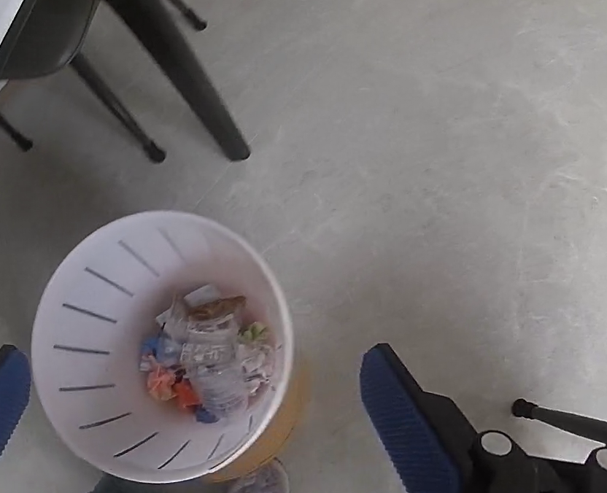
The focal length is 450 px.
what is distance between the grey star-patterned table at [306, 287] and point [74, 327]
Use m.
No grey star-patterned table in this image

Determine the distance from point [75, 91] to point [565, 262]. Use m.
1.327 m

